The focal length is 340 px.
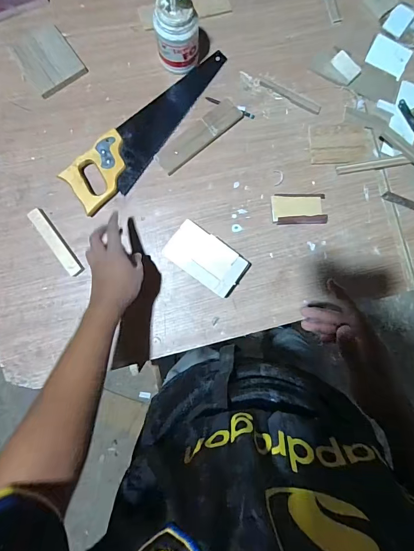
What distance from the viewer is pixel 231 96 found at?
656mm

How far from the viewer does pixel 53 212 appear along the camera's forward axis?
2.118ft

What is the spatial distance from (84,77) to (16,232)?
0.322m

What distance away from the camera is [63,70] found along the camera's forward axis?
0.636m

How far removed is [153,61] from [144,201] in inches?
11.13

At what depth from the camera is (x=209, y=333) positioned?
2.136ft

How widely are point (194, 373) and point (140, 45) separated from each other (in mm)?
631

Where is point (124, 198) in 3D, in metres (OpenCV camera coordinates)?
(-0.154, -0.147, 0.642)

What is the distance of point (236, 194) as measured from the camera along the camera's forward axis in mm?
655

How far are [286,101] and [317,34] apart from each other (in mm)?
166

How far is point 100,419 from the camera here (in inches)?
54.07

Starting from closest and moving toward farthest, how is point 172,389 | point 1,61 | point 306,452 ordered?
point 306,452, point 172,389, point 1,61

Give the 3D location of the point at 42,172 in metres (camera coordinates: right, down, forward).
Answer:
(-0.308, -0.197, 0.648)

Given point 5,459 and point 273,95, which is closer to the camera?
point 5,459

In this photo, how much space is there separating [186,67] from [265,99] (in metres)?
0.169

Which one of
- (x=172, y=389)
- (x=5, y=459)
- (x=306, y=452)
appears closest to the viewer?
(x=306, y=452)

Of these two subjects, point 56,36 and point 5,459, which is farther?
point 56,36

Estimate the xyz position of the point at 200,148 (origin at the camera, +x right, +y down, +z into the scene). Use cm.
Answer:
(-1.1, -24.8, 64.2)

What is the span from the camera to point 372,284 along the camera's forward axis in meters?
0.663

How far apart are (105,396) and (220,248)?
1.032 m

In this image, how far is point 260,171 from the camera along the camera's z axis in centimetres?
65.3

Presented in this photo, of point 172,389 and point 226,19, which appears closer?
point 172,389

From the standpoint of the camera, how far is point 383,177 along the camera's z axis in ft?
2.156
